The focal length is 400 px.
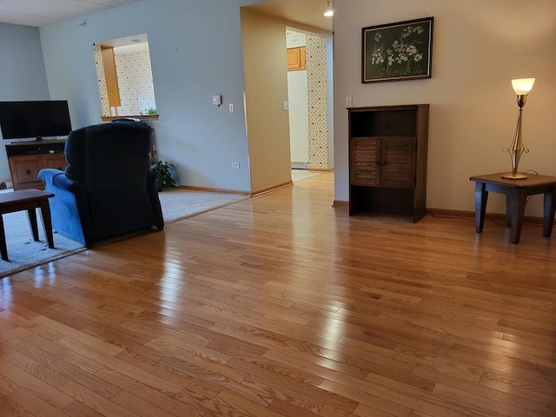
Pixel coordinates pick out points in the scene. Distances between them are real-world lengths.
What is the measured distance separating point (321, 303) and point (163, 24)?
15.6ft

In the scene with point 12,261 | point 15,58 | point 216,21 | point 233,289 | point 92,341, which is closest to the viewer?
point 92,341

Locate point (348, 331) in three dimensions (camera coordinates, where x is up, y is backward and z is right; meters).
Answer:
(-0.60, -1.97, 0.35)

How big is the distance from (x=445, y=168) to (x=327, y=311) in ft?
7.75

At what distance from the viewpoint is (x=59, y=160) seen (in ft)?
21.2

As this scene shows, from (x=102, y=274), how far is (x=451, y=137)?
323 centimetres

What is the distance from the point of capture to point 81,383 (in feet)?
5.50

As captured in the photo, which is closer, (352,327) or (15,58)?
(352,327)

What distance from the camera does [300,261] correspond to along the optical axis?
2.92 metres

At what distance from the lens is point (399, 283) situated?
249 centimetres

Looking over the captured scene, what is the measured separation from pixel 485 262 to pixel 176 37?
467 cm

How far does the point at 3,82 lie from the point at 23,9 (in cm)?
145

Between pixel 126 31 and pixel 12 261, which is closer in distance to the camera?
pixel 12 261

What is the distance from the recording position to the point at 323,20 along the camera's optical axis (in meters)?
5.67

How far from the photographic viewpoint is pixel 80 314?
2277 mm

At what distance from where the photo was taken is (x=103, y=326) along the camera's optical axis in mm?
2133

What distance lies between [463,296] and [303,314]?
92 centimetres

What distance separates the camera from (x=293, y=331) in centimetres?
200

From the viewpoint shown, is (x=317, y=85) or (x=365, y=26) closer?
(x=365, y=26)

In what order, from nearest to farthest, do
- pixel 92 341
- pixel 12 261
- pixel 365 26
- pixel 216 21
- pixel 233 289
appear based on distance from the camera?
pixel 92 341 < pixel 233 289 < pixel 12 261 < pixel 365 26 < pixel 216 21

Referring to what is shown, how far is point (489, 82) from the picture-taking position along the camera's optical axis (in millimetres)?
3521

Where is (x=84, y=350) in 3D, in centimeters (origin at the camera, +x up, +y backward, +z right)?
(-68, -192, -92)

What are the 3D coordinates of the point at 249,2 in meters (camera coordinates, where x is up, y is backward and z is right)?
(2.41, -4.69, -0.33)
